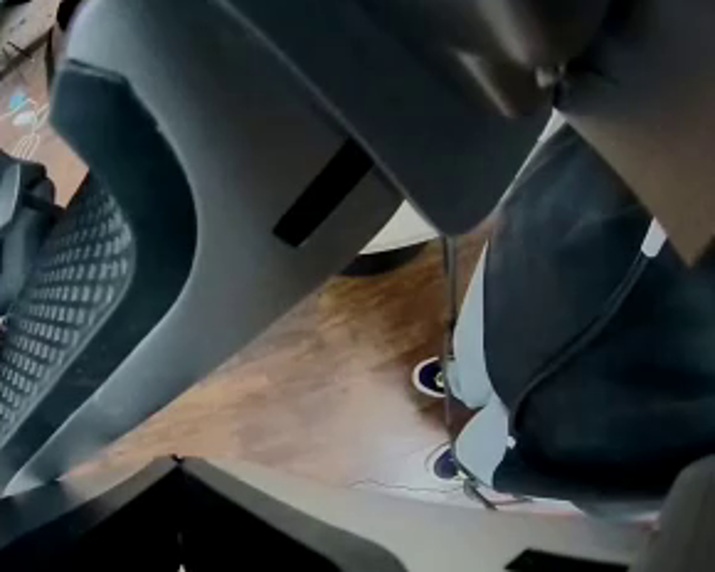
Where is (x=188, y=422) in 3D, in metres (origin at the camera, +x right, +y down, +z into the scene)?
(-0.535, 0.484, 1.146)

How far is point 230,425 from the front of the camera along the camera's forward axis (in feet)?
3.733

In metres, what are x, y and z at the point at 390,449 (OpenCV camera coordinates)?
(0.116, 0.460, 1.089)

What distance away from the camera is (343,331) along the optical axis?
3.948ft

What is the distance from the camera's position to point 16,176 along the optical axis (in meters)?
0.725

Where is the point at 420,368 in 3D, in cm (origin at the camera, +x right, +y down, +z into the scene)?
(18.7, 23.6, 115.6)

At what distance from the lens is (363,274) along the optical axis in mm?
1246

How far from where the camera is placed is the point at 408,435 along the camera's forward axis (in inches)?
43.25

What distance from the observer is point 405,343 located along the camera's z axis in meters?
1.181

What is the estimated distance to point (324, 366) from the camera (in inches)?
46.25

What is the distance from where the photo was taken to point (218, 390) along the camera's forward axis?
1.174 m

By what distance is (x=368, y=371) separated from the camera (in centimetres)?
116.2
